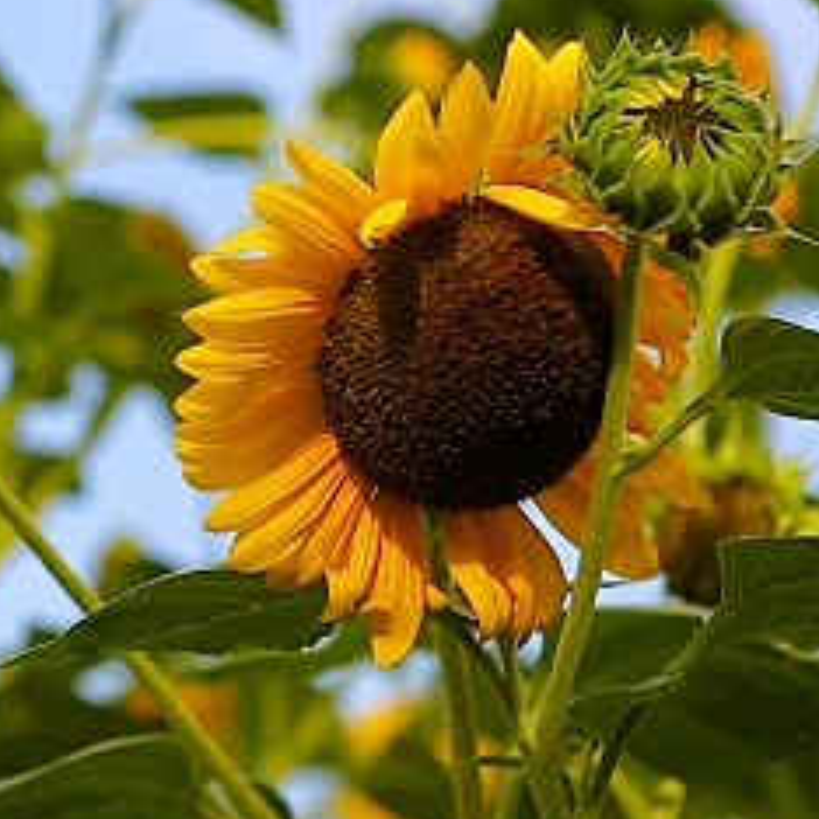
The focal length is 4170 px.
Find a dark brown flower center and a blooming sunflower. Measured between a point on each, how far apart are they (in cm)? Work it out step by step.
Dark brown flower center: at (470, 358), depth ~ 92.1 cm
Blooming sunflower: at (428, 365), depth ~ 92.7 cm
Offset across the image ~ 0.8 cm
Depth offset = 92.7 - 92.1 = 0.6 cm
Total distance = sqrt(offset across the image**2 + depth offset**2) = sqrt(0.8**2 + 0.6**2) = 1.0 cm
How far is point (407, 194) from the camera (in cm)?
93.5
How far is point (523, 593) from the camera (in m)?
0.948
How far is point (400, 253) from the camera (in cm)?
93.7
